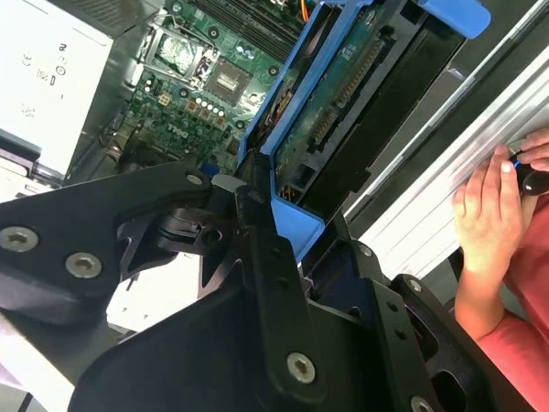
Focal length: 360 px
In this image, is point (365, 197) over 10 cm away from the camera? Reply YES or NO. YES
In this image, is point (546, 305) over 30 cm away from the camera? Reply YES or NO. YES
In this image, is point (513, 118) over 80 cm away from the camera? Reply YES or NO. NO
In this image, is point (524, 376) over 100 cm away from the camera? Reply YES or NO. NO
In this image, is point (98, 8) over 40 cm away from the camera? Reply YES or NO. NO
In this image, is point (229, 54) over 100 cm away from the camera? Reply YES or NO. NO
